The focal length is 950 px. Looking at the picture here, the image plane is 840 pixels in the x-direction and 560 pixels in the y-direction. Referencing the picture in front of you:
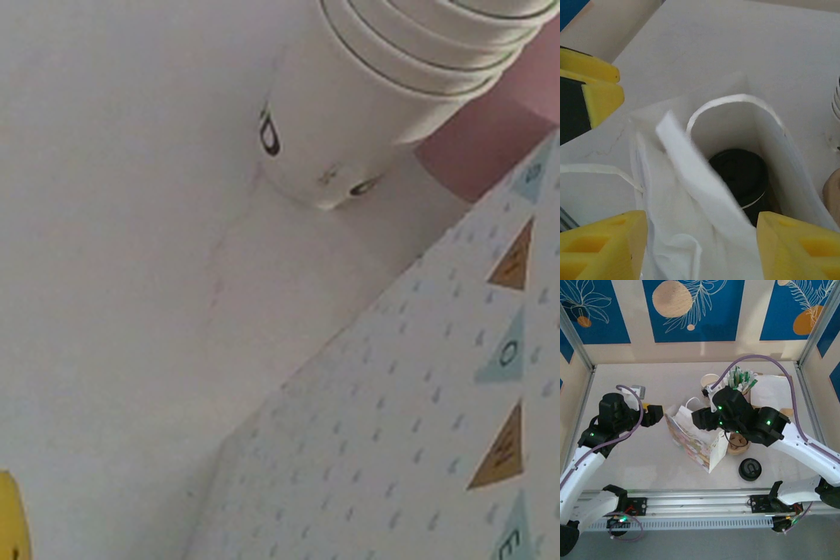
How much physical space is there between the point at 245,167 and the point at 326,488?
0.24m

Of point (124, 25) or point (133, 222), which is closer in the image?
point (133, 222)

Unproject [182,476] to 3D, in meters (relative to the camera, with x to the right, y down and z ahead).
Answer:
(-0.037, 0.074, 0.375)

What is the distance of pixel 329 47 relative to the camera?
36.4cm

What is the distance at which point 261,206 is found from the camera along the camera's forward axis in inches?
17.50

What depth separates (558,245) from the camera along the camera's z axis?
171 millimetres

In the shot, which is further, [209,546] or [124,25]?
[124,25]

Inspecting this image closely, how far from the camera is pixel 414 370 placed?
0.21 meters

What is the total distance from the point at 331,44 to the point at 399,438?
201 mm

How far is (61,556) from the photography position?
348 mm

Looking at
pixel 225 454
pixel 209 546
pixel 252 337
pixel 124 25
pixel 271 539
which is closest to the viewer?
pixel 271 539

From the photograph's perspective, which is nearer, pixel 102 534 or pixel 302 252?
pixel 102 534

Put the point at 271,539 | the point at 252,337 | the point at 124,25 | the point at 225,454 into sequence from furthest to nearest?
the point at 124,25 → the point at 252,337 → the point at 225,454 → the point at 271,539

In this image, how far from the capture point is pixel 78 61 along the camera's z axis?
0.44 m

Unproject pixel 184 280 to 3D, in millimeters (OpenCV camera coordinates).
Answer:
(-40, 0, 412)

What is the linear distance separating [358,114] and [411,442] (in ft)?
0.69

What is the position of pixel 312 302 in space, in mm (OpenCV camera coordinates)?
(15, 10, 430)

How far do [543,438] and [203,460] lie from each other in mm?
252

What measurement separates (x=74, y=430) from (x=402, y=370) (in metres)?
0.18

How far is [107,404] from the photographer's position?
37.7 cm

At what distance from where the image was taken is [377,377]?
0.24 metres

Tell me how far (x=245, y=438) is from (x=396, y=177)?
0.18m

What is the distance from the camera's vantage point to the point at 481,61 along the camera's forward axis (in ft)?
1.14
